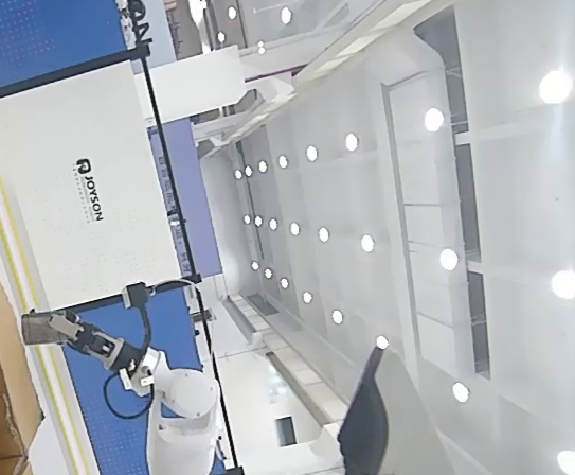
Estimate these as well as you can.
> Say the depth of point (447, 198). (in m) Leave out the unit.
5.943
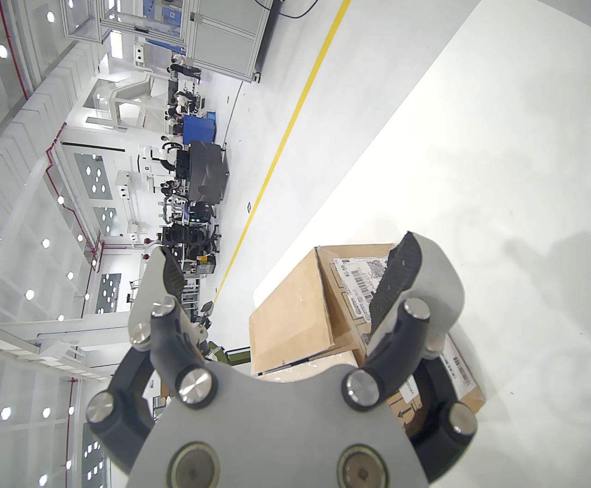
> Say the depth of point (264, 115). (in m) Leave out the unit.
2.591
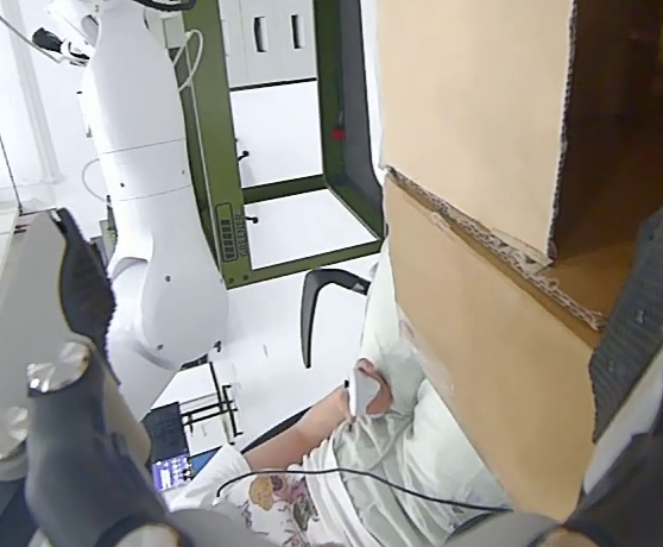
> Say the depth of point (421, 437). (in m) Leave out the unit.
0.821
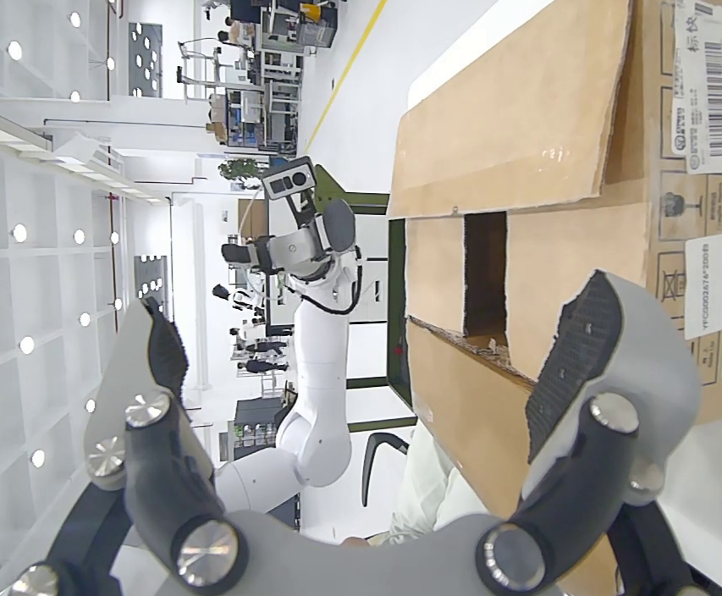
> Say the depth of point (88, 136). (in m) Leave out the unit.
5.055
